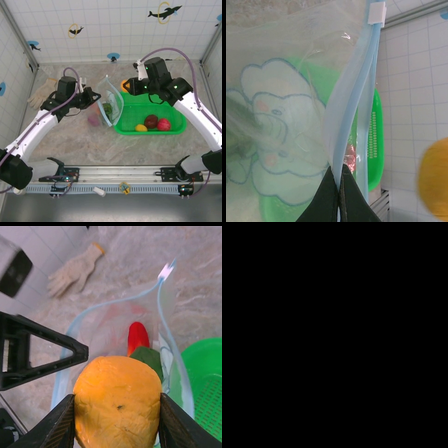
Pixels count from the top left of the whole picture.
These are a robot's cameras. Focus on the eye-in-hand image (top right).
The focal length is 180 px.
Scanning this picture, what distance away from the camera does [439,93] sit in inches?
27.09

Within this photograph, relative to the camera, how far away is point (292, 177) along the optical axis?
11.57 inches

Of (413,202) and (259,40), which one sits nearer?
(259,40)

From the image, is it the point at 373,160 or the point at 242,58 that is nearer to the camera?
the point at 242,58

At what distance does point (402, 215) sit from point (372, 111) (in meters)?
0.518

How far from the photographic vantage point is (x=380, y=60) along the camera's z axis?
83.4cm

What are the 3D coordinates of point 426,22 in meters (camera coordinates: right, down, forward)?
(0.360, -0.356, 0.726)

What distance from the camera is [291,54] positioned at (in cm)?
35.7

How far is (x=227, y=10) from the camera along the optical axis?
0.291 m

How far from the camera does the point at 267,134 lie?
29.7cm

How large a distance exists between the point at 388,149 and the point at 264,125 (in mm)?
617

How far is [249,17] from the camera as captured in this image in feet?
1.047

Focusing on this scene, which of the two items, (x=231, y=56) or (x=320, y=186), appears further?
(x=231, y=56)

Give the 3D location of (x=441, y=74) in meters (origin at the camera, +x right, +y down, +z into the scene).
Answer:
(0.397, -0.138, 0.688)

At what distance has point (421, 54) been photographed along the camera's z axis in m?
0.731

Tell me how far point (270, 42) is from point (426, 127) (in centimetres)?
63.0
